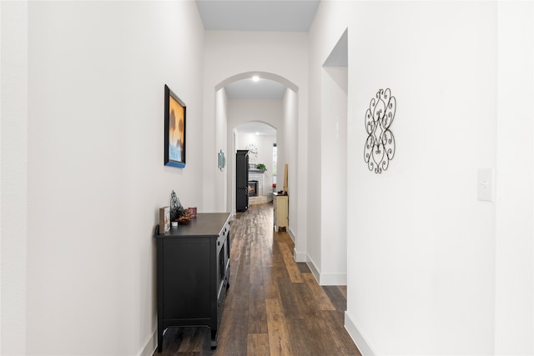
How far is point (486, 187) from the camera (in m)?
1.012
